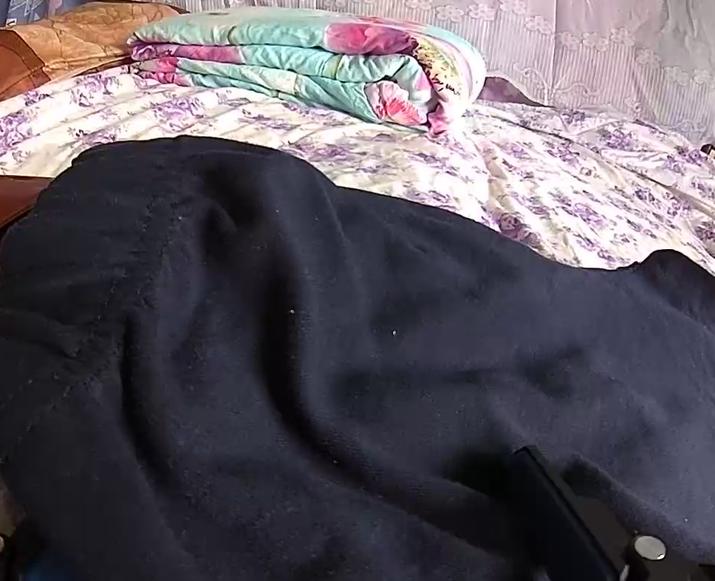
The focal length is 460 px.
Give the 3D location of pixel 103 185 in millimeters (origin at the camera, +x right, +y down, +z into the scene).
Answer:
(-72, -32, 115)

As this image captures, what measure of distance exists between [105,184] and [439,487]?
0.120 meters

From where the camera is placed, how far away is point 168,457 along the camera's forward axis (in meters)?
0.067

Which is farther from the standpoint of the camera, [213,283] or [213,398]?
[213,283]

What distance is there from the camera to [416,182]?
12.16 inches

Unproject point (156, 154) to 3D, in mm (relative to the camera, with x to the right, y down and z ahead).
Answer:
(-63, -45, 131)

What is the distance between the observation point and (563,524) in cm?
7.6

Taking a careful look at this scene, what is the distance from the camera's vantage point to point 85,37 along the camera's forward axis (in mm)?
505

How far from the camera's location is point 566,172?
583 millimetres

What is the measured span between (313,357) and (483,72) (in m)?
0.817

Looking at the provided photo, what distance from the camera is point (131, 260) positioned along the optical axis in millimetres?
94

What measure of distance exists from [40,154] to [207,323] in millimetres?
268

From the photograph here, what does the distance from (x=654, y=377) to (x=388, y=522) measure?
133 mm

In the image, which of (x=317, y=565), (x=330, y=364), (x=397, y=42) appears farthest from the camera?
(x=397, y=42)

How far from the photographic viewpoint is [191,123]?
35.1cm

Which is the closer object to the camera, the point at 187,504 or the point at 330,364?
the point at 187,504

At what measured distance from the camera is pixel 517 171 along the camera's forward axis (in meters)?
0.483

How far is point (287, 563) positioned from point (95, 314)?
0.061m

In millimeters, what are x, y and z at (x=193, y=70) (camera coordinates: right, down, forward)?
(-202, -286, 508)

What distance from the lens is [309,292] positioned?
0.109 m

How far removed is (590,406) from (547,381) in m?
0.017

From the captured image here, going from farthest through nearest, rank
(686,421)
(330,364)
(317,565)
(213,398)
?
(686,421) → (330,364) → (213,398) → (317,565)

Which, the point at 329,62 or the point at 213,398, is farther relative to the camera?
the point at 329,62
